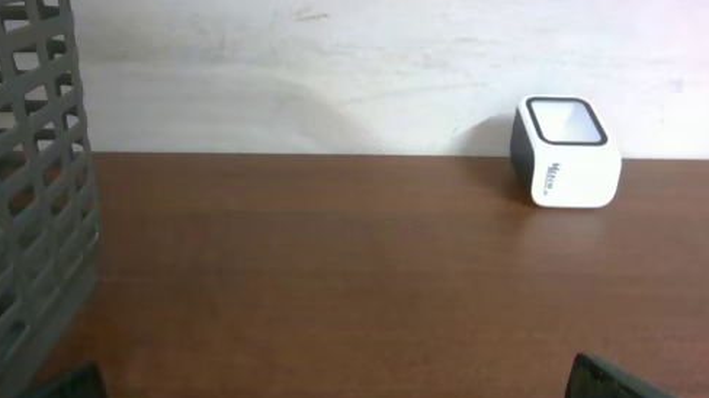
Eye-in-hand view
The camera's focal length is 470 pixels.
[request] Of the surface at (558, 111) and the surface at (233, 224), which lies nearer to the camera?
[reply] the surface at (233, 224)
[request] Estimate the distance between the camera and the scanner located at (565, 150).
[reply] about 493 millimeters
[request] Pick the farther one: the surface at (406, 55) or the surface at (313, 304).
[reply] the surface at (406, 55)
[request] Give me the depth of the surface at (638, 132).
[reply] about 630 millimeters
